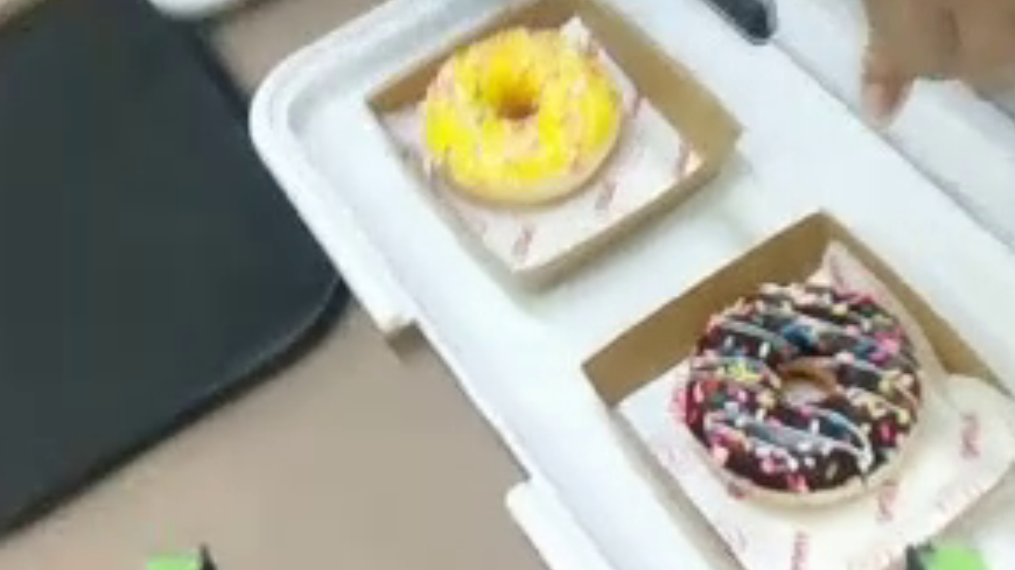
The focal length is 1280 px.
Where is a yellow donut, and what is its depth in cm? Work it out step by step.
Pixel: (523, 113)
Edges: (425, 117), (621, 117)
Apparent size = 621 - 425 = 196 px
Real size: about 8.6 cm
Distance = focal length * real size / apparent size = 1280 * 8.6 / 196 = 56.2 cm
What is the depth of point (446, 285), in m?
0.540
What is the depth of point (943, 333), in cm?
46.4
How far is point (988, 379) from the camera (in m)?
0.449
